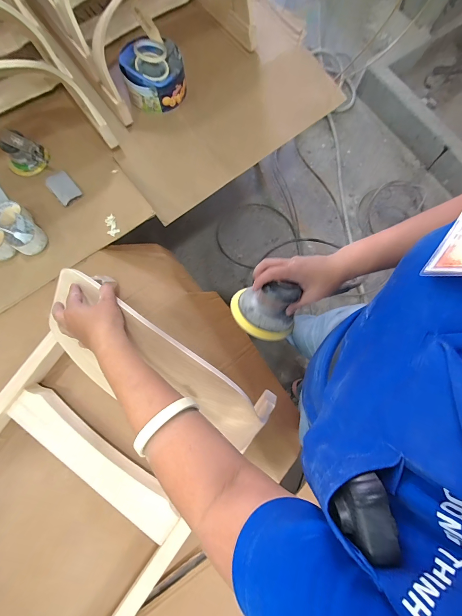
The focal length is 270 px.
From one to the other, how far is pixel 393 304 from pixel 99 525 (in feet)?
2.468

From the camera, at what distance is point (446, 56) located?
5.043 ft

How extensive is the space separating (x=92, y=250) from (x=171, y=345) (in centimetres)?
50.5

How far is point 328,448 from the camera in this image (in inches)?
8.08

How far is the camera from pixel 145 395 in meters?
0.316

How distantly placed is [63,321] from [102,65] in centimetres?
78.7

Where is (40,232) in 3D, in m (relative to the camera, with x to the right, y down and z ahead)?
(-0.513, -0.202, 0.733)

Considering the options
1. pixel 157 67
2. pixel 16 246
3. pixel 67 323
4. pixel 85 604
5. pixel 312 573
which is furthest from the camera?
pixel 157 67

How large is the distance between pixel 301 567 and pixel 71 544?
657mm

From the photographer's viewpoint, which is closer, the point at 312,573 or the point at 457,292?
the point at 312,573

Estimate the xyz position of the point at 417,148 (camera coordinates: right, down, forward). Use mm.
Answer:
(1029, -876, 1502)

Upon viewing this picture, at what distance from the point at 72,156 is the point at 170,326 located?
61.5 centimetres

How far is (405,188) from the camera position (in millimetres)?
1418

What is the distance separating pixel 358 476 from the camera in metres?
0.165

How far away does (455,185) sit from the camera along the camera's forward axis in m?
1.416

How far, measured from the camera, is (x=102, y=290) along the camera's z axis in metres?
0.401

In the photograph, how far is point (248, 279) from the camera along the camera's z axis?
4.543 ft

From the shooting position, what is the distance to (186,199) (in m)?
0.890

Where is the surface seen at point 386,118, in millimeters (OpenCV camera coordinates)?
(863, -1051, 1509)

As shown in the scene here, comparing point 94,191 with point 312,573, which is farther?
point 94,191

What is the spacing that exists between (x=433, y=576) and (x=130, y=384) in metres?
0.290

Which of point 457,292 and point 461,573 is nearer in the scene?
point 461,573

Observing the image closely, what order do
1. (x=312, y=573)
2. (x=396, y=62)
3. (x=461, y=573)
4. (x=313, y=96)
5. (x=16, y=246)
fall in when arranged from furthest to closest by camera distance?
(x=396, y=62) > (x=313, y=96) > (x=16, y=246) > (x=312, y=573) > (x=461, y=573)
